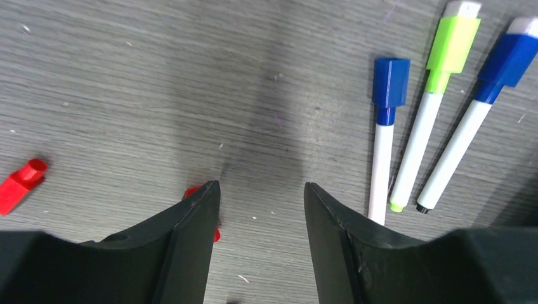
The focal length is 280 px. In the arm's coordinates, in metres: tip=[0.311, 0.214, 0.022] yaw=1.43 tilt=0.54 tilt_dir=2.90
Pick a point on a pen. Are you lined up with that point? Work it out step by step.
Pen: at (514, 52)
Where the gripper would land: (259, 179)
Error right in the image: about 0.122 m
Error up in the image: about 0.070 m
Image right, in the arm's axes = (cos(yaw), sin(yaw)) = (cos(1.43), sin(1.43)) = (0.140, 0.990)
Image up, in the arm's axes = (-sin(yaw), cos(yaw)) = (-0.990, 0.140)
Move = error right * image right + error up * image up = 0.122 * (0.140, 0.990) + 0.070 * (-0.990, 0.140) = (-0.052, 0.131) m
Target = tip + move = (0.311, 0.214) + (-0.052, 0.131) = (0.259, 0.345) m
Distance to move = sqrt((-0.052)^2 + 0.131^2) = 0.141 m
Lined up (within 0.02 m)? 0.141 >= 0.02, so no
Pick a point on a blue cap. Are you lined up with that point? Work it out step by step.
Blue cap: at (391, 68)
Where the gripper would land: (259, 179)
Error right in the image: about 0.062 m
Error up in the image: about 0.062 m
Image right, in the arm's axes = (cos(yaw), sin(yaw)) = (cos(1.43), sin(1.43)) = (0.140, 0.990)
Image up, in the arm's axes = (-sin(yaw), cos(yaw)) = (-0.990, 0.140)
Move = error right * image right + error up * image up = 0.062 * (0.140, 0.990) + 0.062 * (-0.990, 0.140) = (-0.053, 0.070) m
Target = tip + move = (0.311, 0.214) + (-0.053, 0.070) = (0.258, 0.284) m
Distance to move = sqrt((-0.053)^2 + 0.070^2) = 0.088 m
Lined up (within 0.02 m)? 0.088 >= 0.02, so no
